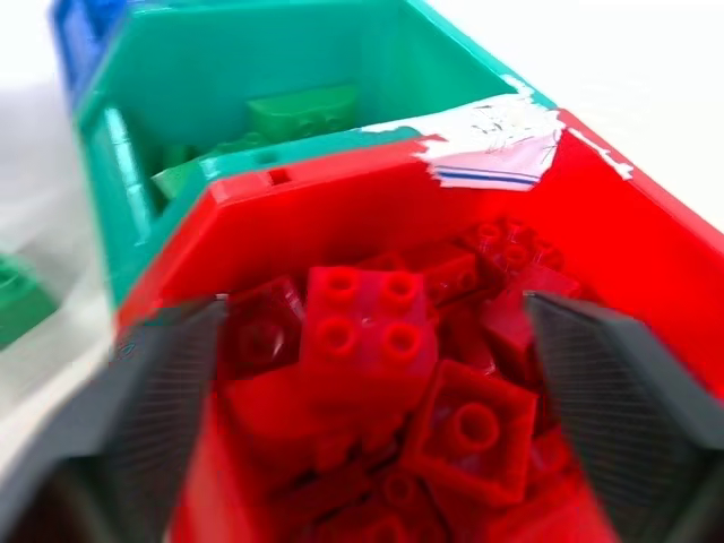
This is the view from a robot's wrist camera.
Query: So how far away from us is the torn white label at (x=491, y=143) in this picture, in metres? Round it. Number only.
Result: 0.14
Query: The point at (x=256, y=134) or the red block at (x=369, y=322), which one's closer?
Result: red block at (x=369, y=322)
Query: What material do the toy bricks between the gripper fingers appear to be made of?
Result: They appear to be made of plastic.
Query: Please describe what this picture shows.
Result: Two dark gripper fingers reach towards a red bin full of red toy building bricks, with a green bin holding green bricks directly behind it.
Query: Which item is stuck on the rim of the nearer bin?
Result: A torn white label
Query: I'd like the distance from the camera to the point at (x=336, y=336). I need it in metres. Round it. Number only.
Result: 0.10
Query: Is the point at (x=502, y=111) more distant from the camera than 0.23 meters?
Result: No
